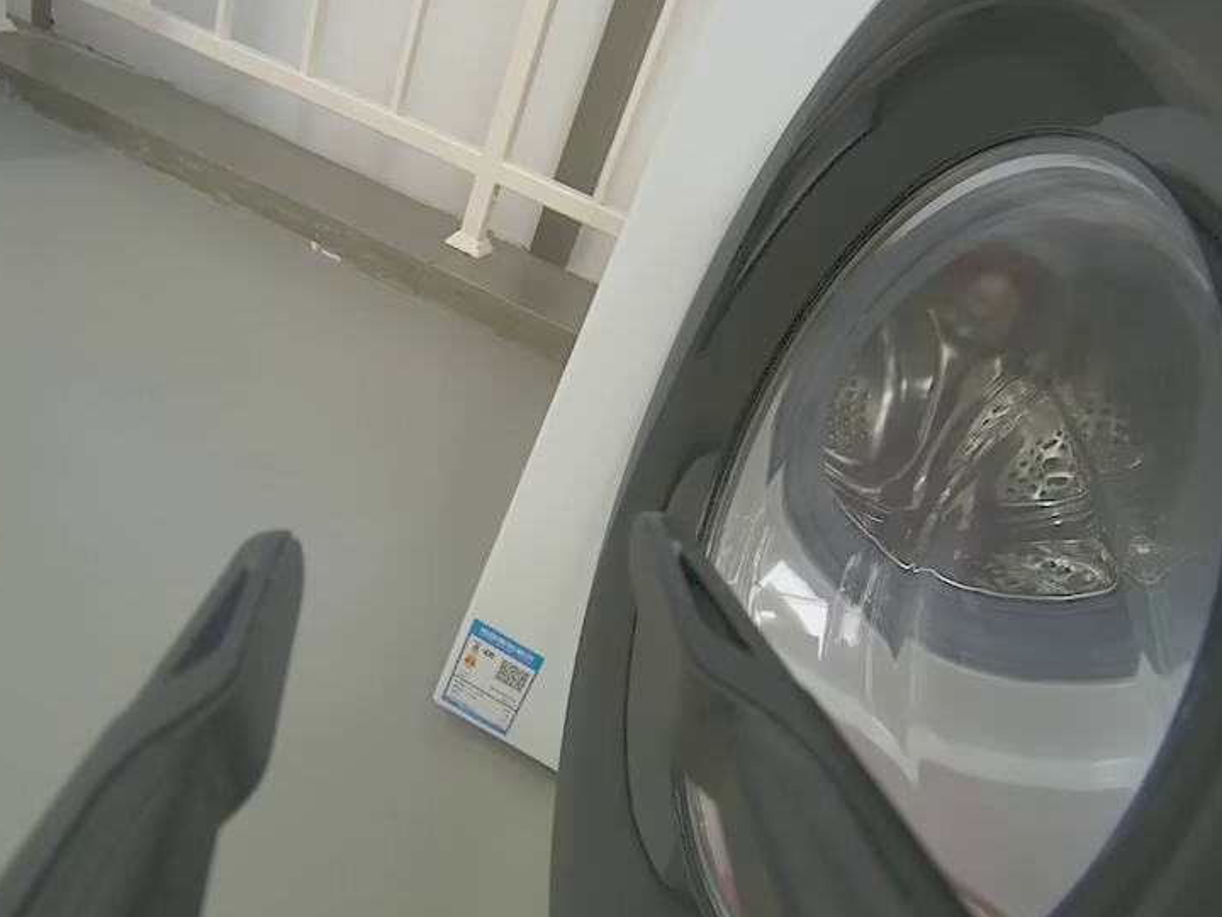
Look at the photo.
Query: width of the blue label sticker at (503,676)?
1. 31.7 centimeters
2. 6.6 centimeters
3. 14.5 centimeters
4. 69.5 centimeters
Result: 2
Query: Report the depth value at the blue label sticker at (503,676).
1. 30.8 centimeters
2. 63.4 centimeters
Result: 2
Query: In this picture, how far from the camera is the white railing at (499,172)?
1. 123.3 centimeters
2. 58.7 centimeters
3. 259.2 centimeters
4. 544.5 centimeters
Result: 1
